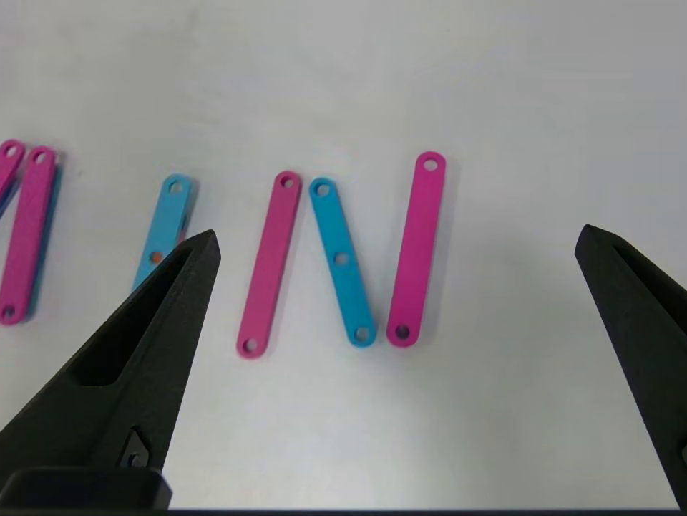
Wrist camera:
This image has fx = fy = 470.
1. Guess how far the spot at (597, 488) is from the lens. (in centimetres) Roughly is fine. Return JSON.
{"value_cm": 25}
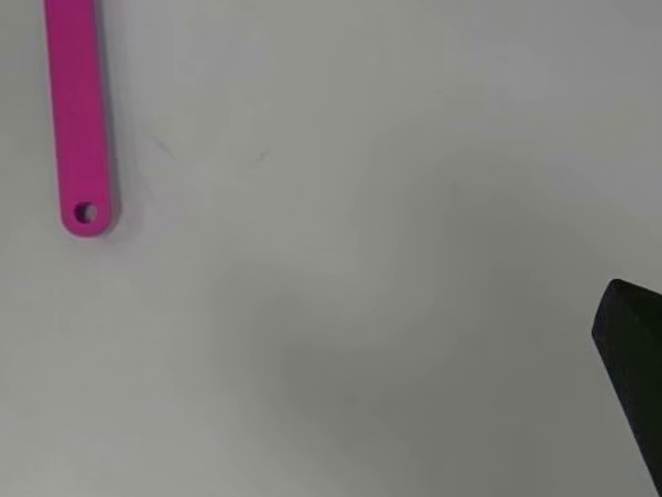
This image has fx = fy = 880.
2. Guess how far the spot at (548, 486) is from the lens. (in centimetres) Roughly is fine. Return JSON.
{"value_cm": 33}
